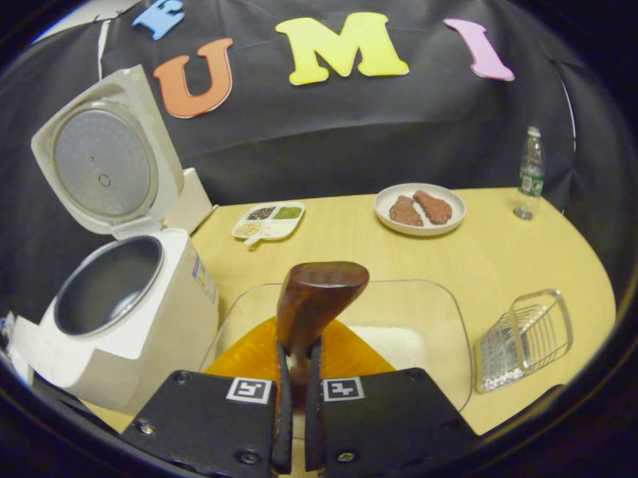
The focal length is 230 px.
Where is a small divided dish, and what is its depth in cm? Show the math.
Position in the image: (269, 221)
Edge pixels: (231, 230), (304, 213)
Span in the image = √((304 - 231)² + (230 - 213)²) = 75 px
True span ≈ 17.9 cm
Distance from the camera = focal length · true span / span in the image = 230 · 17.9 / 75 = 54.9 cm
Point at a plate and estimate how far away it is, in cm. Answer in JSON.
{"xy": [385, 198], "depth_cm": 52.1}
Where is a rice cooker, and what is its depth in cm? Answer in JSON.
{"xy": [124, 330], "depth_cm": 13.0}
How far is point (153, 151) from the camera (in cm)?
22.3
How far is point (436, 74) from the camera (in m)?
0.434
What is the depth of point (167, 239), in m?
0.256
